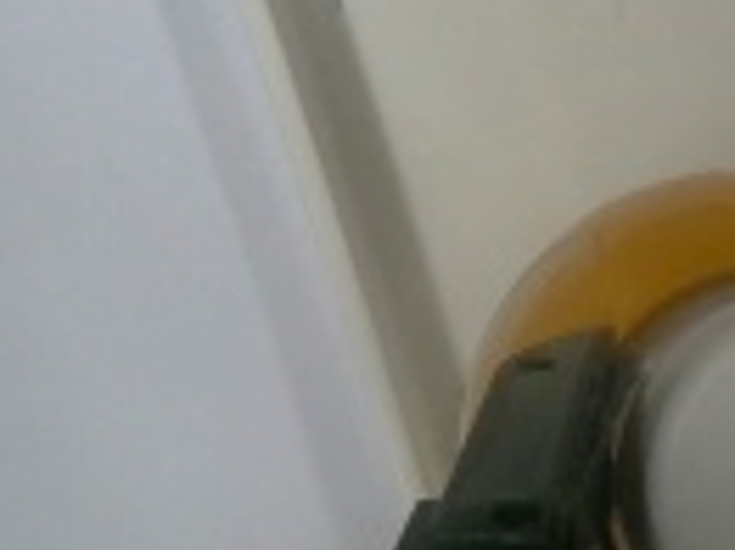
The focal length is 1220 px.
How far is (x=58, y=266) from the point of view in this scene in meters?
0.262

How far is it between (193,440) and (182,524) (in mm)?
17

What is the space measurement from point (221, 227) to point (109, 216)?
0.070ft

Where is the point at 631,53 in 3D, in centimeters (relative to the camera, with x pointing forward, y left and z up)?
(25.8, -5.5, 4.7)

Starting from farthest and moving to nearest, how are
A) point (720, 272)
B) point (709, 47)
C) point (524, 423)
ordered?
1. point (709, 47)
2. point (720, 272)
3. point (524, 423)

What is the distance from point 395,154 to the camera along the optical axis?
0.852 ft

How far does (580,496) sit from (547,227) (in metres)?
0.179

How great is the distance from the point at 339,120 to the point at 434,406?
0.201 feet

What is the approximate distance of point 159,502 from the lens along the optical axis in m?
0.258

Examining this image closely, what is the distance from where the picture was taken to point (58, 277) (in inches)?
10.31

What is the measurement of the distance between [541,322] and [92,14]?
0.519 feet

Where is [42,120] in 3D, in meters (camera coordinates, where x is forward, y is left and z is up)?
(0.264, 0.061, 0.029)

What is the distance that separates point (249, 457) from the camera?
25.7cm

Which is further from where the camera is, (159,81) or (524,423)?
(159,81)

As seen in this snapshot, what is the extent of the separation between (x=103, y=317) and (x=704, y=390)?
0.189 meters

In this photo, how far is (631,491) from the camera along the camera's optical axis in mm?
90

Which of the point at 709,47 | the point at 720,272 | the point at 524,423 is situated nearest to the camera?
the point at 524,423

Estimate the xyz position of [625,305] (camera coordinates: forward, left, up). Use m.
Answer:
(0.128, -0.027, -0.003)

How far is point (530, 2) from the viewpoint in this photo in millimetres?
260

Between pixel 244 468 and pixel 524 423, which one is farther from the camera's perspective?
pixel 244 468

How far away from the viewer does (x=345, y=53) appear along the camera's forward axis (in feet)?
0.859

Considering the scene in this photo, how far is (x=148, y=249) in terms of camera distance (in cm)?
26.1
